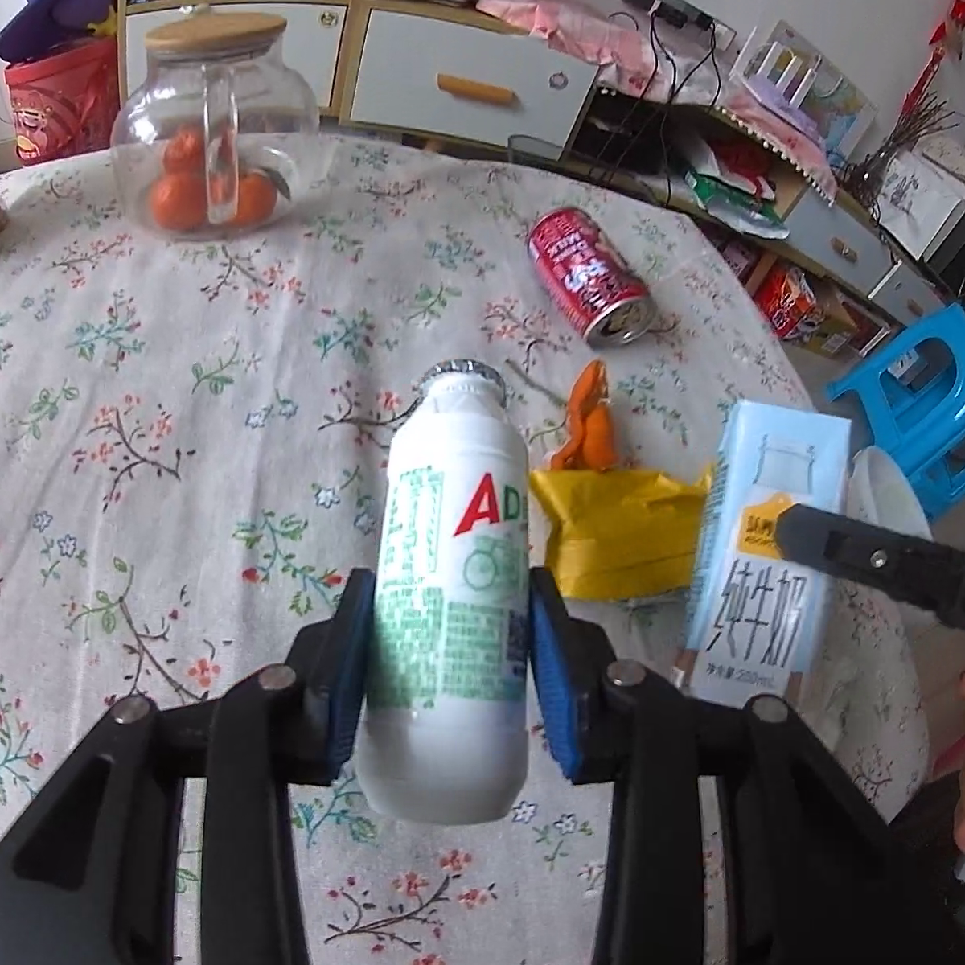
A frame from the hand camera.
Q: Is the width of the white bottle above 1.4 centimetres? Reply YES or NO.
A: YES
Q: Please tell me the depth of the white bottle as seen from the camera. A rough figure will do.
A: Roughly 10 centimetres.
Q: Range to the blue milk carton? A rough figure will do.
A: Roughly 14 centimetres.
